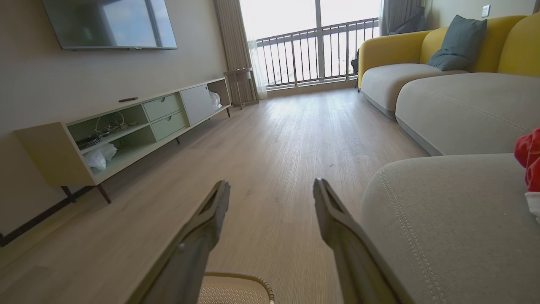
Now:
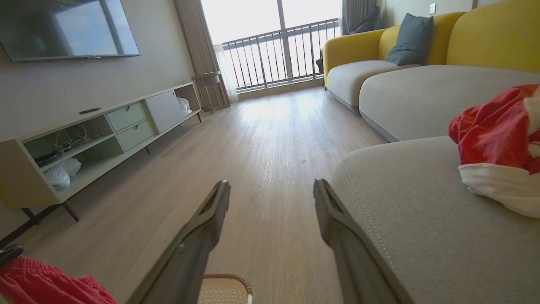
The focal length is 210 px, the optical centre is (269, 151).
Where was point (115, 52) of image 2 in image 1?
[155, 45]
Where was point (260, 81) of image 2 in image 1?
[291, 79]
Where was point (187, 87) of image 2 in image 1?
[219, 82]
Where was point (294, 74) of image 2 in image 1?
[326, 74]
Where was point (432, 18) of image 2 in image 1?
[485, 21]
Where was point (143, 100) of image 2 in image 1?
[178, 93]
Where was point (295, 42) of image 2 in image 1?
[331, 41]
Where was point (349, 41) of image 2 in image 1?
[388, 42]
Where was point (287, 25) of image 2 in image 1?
[323, 23]
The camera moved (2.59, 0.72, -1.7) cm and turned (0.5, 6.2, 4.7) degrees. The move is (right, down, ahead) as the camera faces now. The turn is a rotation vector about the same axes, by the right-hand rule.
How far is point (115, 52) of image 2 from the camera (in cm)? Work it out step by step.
Same point in image 1: (155, 45)
Lens distortion: small
Corrected for the turn = (155, 45) rotated by (-0.5, -6.2, -4.7) degrees = (115, 51)
Shift in y = 51 − 52 = -1 px, too small to triangulate
Estimated depth ≈ 176.4 cm
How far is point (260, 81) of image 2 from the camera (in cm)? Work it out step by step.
Same point in image 1: (291, 79)
Lens distortion: small
Corrected for the turn = (291, 79) rotated by (-0.5, -6.2, -4.7) degrees = (262, 81)
Shift in x = 262 − 260 = 2 px, too small to triangulate
Estimated depth ≈ 355.2 cm
